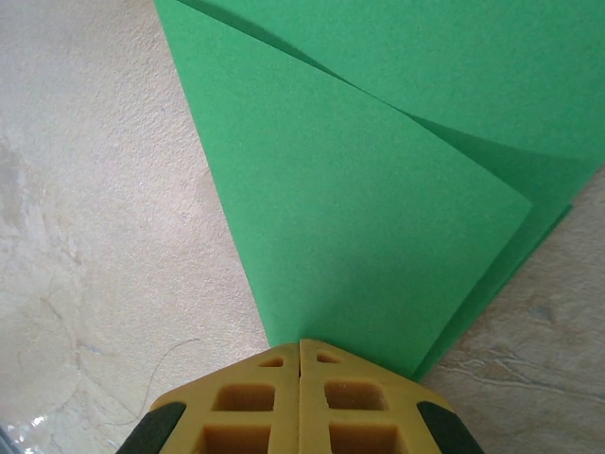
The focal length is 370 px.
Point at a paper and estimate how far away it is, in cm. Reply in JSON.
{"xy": [381, 221], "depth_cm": 7.6}
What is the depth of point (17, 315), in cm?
20.2
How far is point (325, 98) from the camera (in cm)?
7.6
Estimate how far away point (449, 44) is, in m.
0.06
